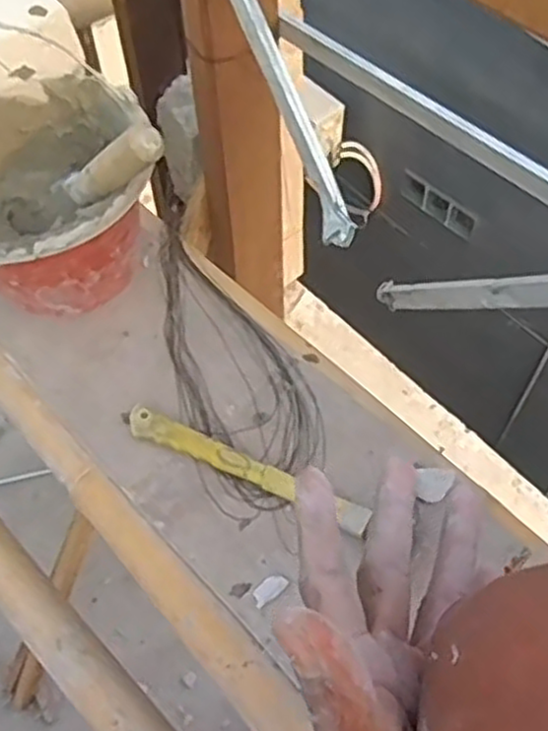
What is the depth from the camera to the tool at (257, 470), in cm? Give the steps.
Edges: (124, 414), (368, 525)
Actual span across the line of sight ≈ 24.8 cm
Apparent span = sqrt((368 - 124)^2 + (525 - 414)^2) = 268 px
Focal length ≈ 730 px
Distance from the camera = focal length * actual span / apparent span = 730 * 24.8 / 268 = 67.6 cm
